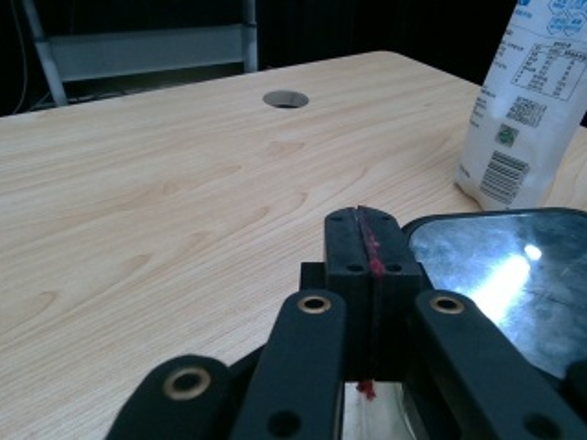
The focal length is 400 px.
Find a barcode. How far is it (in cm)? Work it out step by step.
Position in the image: (505, 173)
Edges: (494, 197), (512, 158)
Size in the image = √((512 - 494)² + (197 - 158)²) = 43 px
True size ≈ 2.9 cm
Depth = focal length · true size / size in the image = 400 · 2.9 / 43 = 27.0 cm
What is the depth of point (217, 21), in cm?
155.7
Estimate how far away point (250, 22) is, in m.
1.56
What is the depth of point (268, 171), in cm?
31.7
